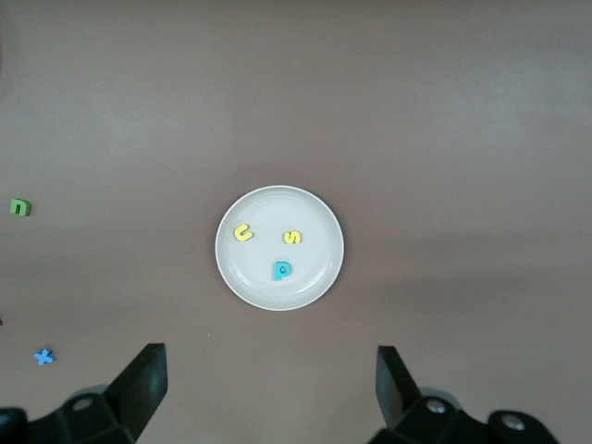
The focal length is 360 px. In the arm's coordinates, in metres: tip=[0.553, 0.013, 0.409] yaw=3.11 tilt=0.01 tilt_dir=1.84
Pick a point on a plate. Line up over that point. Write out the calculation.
Plate: at (278, 236)
Going straight down, the gripper lands at: (287, 228)
Gap right in the picture ≈ -0.015 m
Gap up in the picture ≈ -0.012 m
Picture right, in the arm's axes = (cos(yaw), sin(yaw)) = (cos(3.11), sin(3.11)) = (-1.000, 0.032)
Picture up, in the arm's axes = (-sin(yaw), cos(yaw)) = (-0.032, -1.000)
Move = gap right × picture right + gap up × picture up = -0.015 × (-1.000, 0.032) + (-0.012) × (-0.032, -1.000) = (0.015, 0.012) m
Goal = tip + move = (0.553, 0.013) + (0.015, 0.012) = (0.568, 0.025) m
Distance to move = √(0.015² + 0.012²) = 0.019 m
Lined up to begin with (within 0.02 m)? 0.019 < 0.02, so yes
